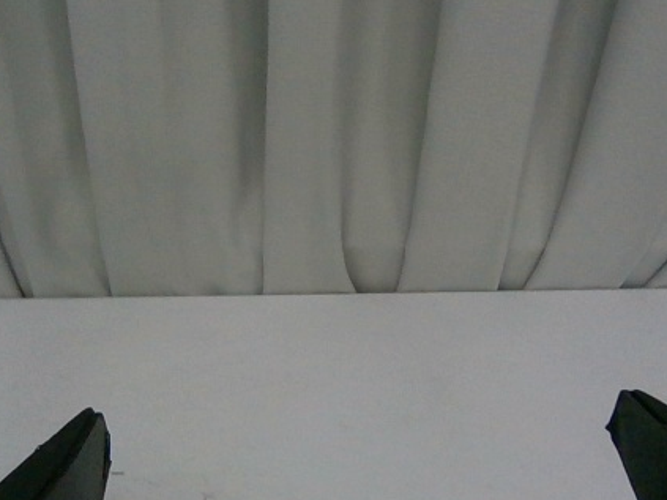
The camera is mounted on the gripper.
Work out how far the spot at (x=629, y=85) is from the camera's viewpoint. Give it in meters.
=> 0.493 meters
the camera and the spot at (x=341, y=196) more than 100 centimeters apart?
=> no
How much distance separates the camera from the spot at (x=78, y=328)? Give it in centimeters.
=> 52.6 centimeters
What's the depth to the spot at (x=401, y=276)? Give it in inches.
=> 22.9 inches
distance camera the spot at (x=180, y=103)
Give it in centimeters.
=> 45.9 centimeters
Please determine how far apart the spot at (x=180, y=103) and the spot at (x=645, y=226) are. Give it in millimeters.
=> 408 millimeters
